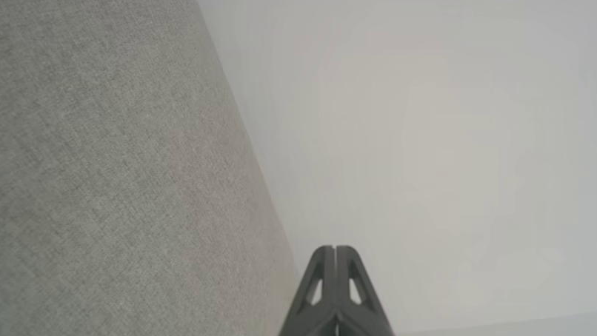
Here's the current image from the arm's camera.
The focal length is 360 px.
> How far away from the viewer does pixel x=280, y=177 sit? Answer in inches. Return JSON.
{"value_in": 24.9}
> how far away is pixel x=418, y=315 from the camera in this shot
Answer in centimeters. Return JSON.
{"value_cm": 70.8}
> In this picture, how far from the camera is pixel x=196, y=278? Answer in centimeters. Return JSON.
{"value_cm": 24.1}
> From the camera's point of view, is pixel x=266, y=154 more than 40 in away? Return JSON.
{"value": false}
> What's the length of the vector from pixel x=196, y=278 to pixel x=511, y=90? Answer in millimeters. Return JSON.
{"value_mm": 495}
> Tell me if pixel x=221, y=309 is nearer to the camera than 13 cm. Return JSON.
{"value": false}
